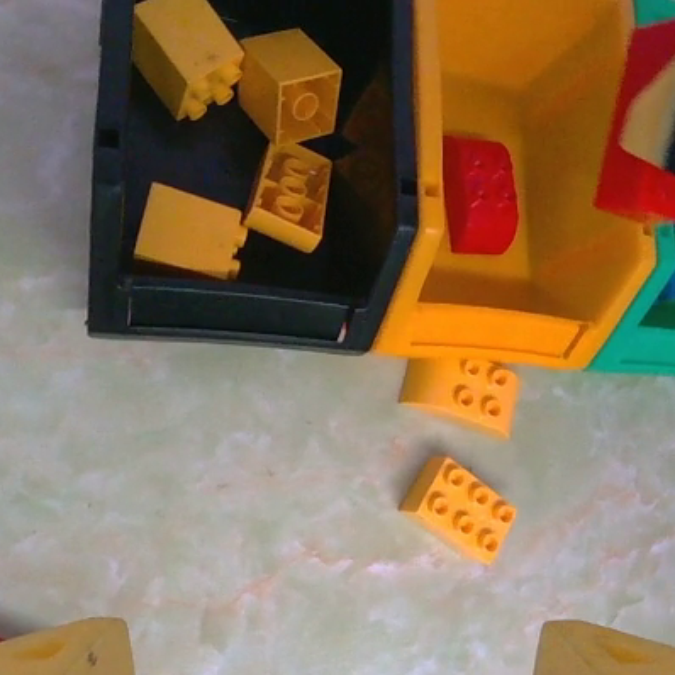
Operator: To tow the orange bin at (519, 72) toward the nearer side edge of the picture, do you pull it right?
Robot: yes
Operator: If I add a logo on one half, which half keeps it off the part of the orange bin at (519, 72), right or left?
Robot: left
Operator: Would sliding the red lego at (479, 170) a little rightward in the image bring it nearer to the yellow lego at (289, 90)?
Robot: no
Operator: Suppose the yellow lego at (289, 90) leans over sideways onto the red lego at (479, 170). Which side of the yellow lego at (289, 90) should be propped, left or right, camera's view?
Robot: right
